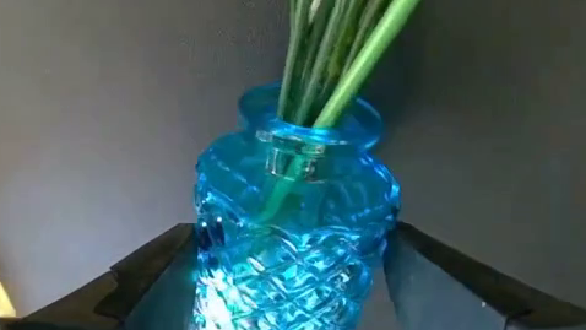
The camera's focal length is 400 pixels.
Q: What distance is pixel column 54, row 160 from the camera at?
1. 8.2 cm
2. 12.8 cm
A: 2. 12.8 cm
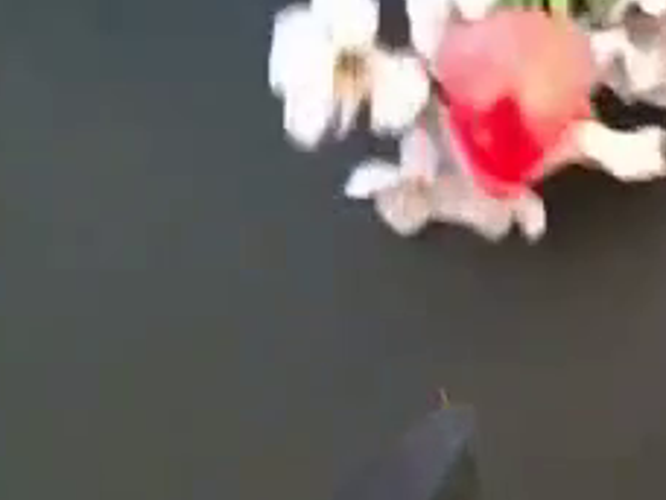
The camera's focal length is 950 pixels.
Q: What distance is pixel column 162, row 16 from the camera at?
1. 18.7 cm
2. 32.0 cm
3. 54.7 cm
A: 2. 32.0 cm
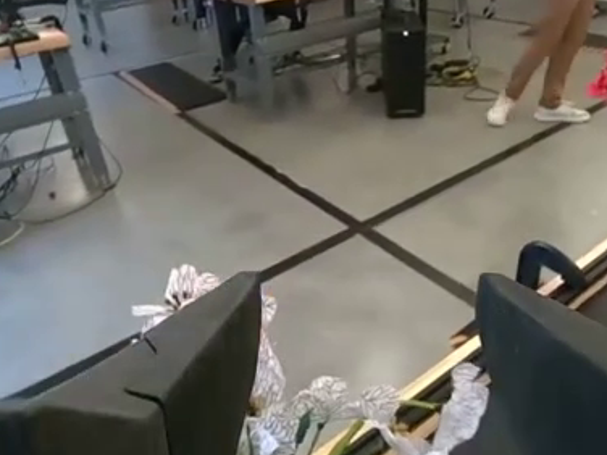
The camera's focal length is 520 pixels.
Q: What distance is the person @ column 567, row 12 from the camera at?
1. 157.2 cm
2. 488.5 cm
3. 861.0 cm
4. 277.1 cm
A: 4. 277.1 cm
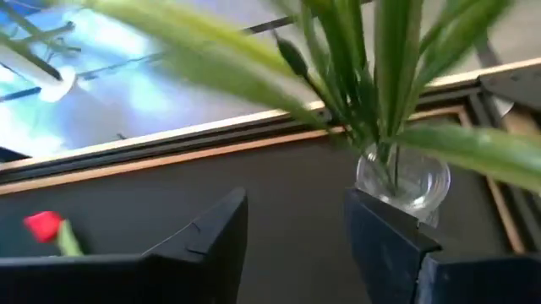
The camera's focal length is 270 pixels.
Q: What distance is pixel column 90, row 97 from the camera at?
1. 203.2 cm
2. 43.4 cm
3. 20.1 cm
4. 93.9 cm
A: 1. 203.2 cm
